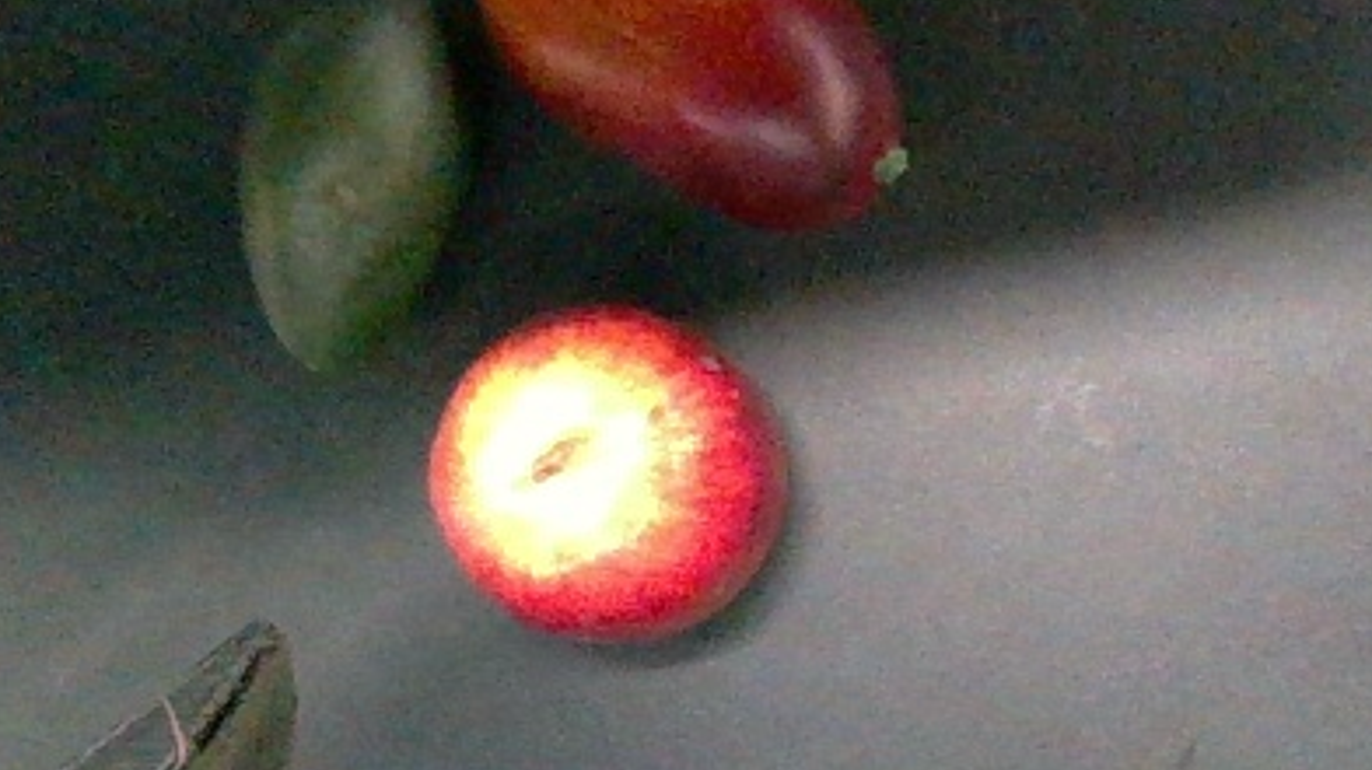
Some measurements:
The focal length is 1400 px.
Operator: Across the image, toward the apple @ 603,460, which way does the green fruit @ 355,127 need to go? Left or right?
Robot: right
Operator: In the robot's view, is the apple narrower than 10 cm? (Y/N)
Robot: Y.
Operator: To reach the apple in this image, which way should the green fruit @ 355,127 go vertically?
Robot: down
